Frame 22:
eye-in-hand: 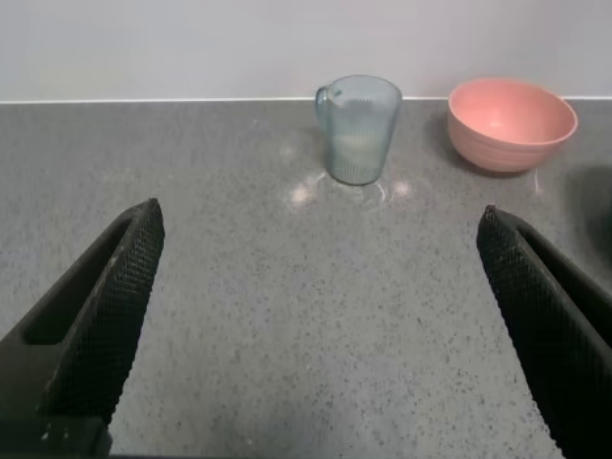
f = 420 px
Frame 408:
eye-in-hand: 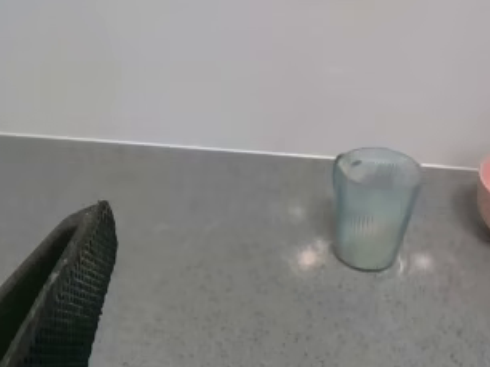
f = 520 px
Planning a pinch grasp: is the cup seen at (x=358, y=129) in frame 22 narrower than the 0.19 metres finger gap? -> Yes
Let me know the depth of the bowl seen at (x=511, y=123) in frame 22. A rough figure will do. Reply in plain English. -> From the lens, the bowl seen at (x=511, y=123) in frame 22 is about 0.56 metres away.
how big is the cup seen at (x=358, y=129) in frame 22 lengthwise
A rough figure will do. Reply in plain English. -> At full length, the cup seen at (x=358, y=129) in frame 22 measures close to 0.13 metres.
